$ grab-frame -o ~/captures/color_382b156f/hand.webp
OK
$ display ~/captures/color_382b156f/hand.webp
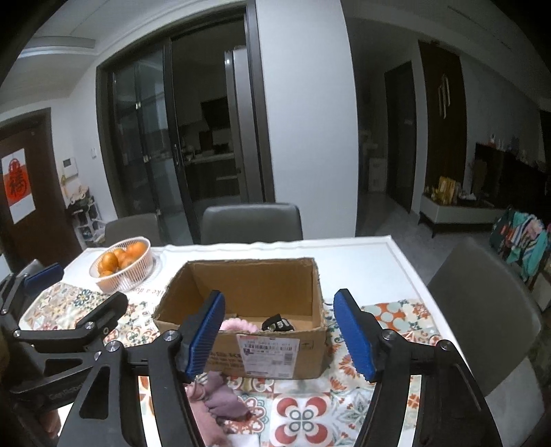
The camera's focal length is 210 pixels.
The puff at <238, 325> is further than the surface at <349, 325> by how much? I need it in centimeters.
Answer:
~22.8 cm
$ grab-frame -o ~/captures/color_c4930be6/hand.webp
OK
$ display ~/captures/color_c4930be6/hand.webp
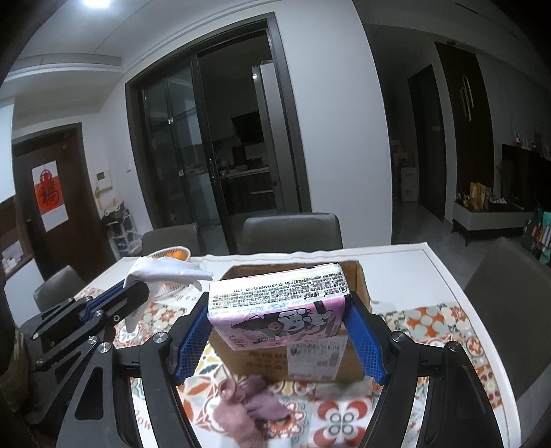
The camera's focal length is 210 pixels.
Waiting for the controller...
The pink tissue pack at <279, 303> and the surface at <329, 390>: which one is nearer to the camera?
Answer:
the pink tissue pack at <279, 303>
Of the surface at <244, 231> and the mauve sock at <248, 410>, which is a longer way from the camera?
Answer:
the surface at <244, 231>
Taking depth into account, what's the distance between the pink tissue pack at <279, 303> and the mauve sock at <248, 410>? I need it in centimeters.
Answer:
~27.7 cm
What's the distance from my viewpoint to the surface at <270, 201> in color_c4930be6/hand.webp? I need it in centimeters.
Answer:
~351.4 cm
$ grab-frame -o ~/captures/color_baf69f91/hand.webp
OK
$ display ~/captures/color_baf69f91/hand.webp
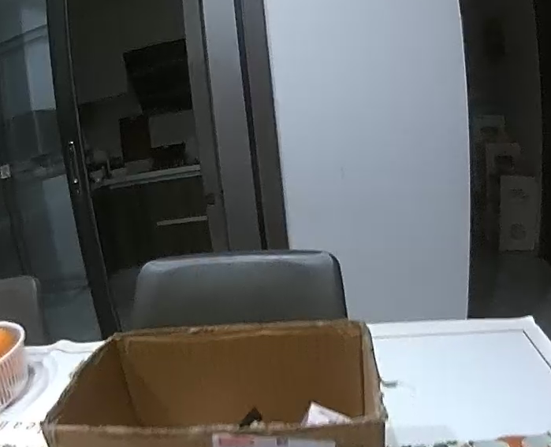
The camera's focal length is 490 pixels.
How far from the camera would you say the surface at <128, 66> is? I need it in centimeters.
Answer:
~356.5 cm
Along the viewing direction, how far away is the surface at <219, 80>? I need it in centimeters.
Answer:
~165.4 cm
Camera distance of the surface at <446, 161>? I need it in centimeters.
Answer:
~145.1 cm
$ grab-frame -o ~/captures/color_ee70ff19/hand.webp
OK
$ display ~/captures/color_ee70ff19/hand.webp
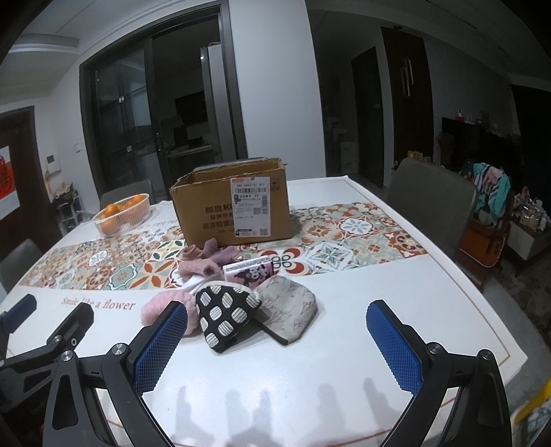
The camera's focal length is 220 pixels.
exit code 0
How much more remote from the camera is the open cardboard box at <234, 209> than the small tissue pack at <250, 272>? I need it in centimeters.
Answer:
~12.6 cm
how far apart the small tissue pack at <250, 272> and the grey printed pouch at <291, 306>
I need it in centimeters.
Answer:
~7.4 cm
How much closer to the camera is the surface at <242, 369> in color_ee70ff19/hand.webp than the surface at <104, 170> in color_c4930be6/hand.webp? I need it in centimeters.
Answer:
147.3 cm
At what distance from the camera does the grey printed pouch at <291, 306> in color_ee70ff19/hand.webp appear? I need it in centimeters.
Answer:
~27.7 cm
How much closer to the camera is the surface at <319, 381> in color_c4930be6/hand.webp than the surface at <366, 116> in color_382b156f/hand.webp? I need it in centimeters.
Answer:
265.3 cm
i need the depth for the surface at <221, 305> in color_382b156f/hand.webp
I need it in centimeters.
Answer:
~11.5 cm
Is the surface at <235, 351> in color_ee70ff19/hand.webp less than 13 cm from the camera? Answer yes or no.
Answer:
no
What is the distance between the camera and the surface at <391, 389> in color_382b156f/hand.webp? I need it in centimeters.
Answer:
~5.1 cm
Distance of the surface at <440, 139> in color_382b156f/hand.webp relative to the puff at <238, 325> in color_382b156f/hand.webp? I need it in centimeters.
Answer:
~266.6 cm
